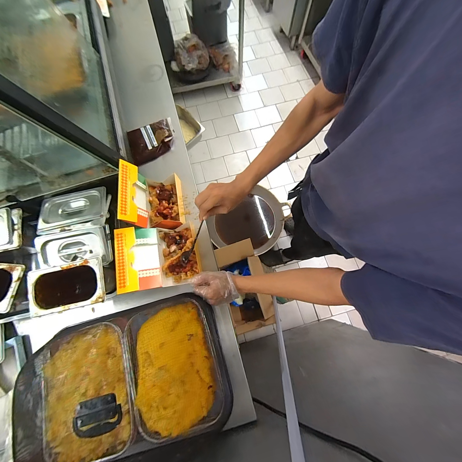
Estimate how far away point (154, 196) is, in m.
0.55
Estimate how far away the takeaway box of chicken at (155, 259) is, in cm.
58.2
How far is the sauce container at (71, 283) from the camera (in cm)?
53.6
